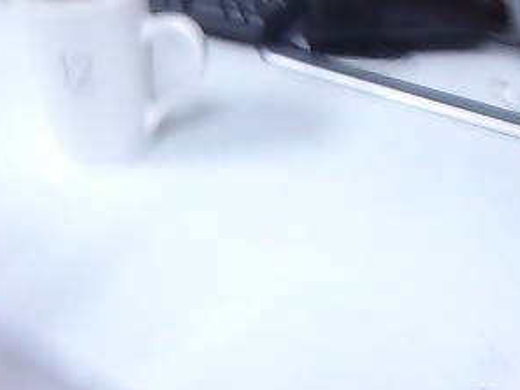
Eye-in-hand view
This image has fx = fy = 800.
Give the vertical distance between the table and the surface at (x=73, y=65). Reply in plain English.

It's 8.4 centimetres up.

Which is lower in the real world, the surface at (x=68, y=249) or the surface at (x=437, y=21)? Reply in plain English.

It's the surface at (x=68, y=249).

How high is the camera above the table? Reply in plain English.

The camera is at 32.1 centimetres.

